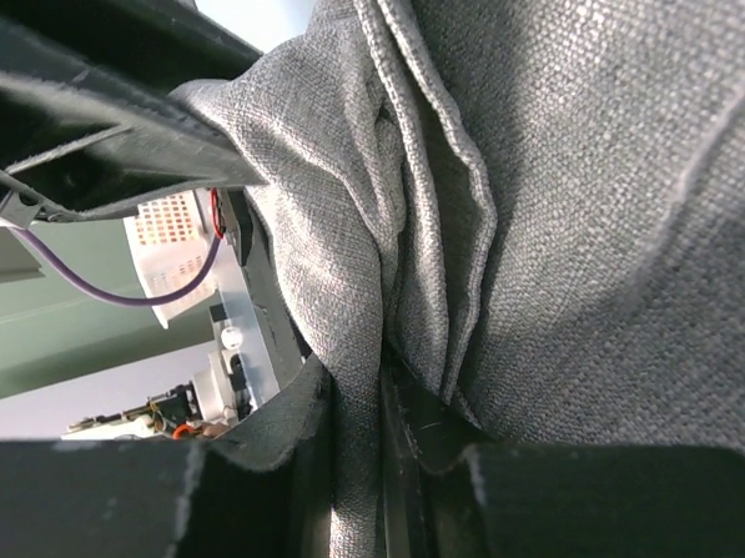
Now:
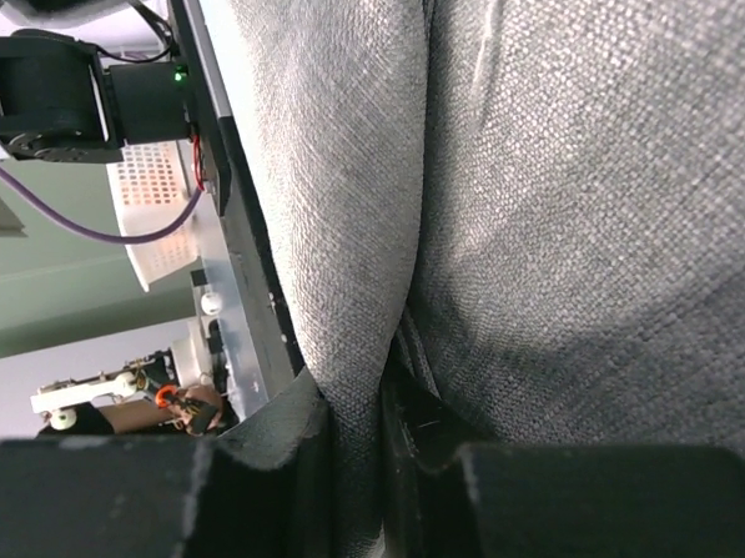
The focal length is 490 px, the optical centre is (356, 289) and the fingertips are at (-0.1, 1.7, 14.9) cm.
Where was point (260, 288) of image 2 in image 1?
[288, 345]
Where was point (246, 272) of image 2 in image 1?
[273, 327]
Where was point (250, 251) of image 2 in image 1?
[275, 305]
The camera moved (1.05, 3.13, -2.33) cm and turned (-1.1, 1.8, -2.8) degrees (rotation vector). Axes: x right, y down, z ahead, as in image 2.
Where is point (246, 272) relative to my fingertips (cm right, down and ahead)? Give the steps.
Same point in image 1: (273, 327)
Lens distortion: small
Corrected for the turn = (273, 327) rotated by (1.1, -1.8, 2.8) degrees = (256, 313)
Parallax in y = 313 - 272 = 41 px
Pixels from centre = 313 - 289 = 24 px
Depth = (focal length · move down - pixels from centre · move ahead) / parallax = (490 · 3.13 - 24 · (-2.33)) / 41 = (1533.7 - (-55.92)) / 41 = 1589.62 / 41 = 38.8 cm
Right of the camera = (x - centre x) · depth / focal length = (246 - 356) · 38.8 / 490 = -8.7 cm
Down from the camera = (y - centre y) · depth / focal length = (272 - 289) · 38.8 / 490 = -1.3 cm
From the fingertips = (right, down, depth) - fingertips = (-8.7, -1.3, 38.8) - (-0.1, 1.7, 14.9) = (-8.6, -3.0, 23.9) cm
Between the fingers? no
